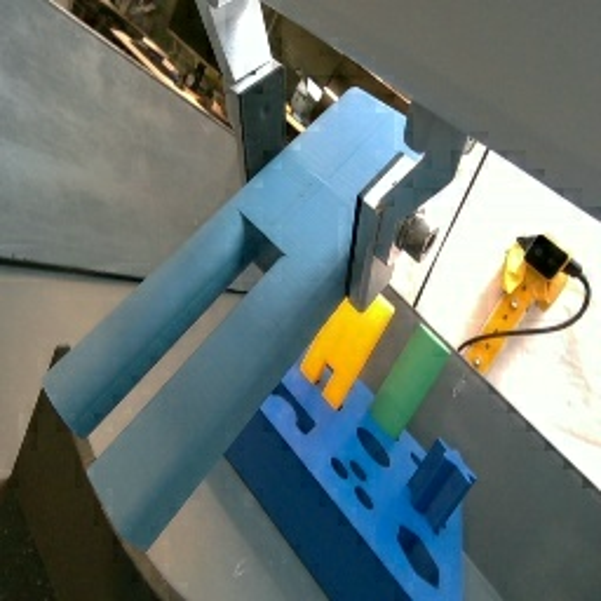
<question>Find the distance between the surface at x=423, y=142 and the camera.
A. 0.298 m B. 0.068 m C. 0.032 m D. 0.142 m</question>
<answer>D.</answer>
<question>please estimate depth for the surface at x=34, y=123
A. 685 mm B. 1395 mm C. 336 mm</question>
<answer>C.</answer>
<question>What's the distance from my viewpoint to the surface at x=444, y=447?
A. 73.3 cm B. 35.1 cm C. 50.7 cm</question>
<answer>B.</answer>
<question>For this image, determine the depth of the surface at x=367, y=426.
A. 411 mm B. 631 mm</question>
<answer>A.</answer>
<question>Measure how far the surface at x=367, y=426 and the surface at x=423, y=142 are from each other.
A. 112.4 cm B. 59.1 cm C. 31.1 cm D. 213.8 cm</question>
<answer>C.</answer>
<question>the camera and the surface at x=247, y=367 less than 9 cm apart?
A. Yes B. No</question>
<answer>B.</answer>
